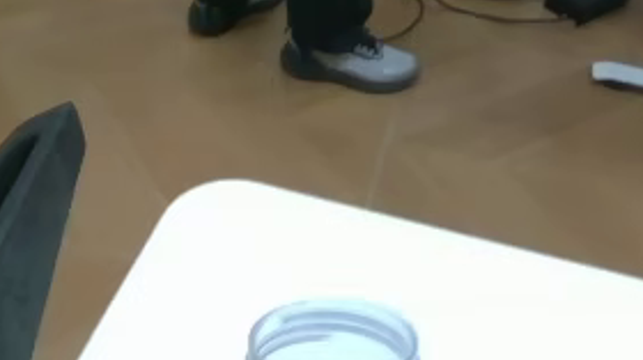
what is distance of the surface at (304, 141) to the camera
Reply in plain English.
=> Measured from the camera, the surface at (304, 141) is 1372 mm away.
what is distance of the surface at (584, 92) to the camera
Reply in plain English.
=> Measured from the camera, the surface at (584, 92) is 1537 mm away.
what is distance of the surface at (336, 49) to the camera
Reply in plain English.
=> Measured from the camera, the surface at (336, 49) is 1425 mm away.
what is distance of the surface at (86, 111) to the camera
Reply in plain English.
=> Measured from the camera, the surface at (86, 111) is 1387 mm away.
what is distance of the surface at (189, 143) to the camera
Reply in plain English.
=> Measured from the camera, the surface at (189, 143) is 1346 mm away.
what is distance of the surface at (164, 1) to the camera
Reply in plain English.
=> Measured from the camera, the surface at (164, 1) is 1665 mm away.
